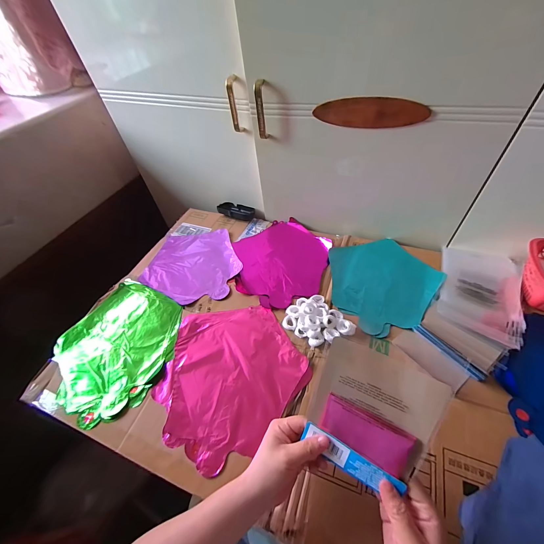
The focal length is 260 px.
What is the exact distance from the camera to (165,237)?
0.731 meters

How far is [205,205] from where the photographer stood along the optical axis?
113.4 cm

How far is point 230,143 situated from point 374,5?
2.267 feet

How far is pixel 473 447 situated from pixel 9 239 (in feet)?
3.998

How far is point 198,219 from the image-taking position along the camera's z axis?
30.57 inches

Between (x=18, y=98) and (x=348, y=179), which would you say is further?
(x=18, y=98)

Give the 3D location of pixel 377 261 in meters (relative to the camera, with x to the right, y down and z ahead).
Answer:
(0.244, -0.024, 0.599)

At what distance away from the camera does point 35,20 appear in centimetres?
80.0

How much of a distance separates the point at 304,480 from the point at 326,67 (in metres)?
0.793

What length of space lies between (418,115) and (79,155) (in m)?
0.996

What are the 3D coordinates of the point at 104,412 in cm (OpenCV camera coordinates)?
(-28.0, 23.5, 43.5)

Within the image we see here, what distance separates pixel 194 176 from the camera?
1.074 m

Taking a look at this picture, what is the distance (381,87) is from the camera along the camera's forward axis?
59.8 centimetres

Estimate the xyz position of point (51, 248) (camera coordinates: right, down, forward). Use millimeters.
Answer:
(-692, -73, 814)

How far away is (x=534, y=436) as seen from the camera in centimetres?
36.7

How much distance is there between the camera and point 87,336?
54.2 cm

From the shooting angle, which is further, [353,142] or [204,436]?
[353,142]

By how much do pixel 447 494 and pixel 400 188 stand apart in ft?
1.900

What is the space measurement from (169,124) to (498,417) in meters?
1.173

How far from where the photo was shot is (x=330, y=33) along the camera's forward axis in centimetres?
56.6

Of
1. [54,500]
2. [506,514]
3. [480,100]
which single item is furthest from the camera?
[54,500]

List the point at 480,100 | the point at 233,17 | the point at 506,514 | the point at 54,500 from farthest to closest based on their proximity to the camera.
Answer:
the point at 54,500, the point at 480,100, the point at 233,17, the point at 506,514

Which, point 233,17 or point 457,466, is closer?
point 457,466
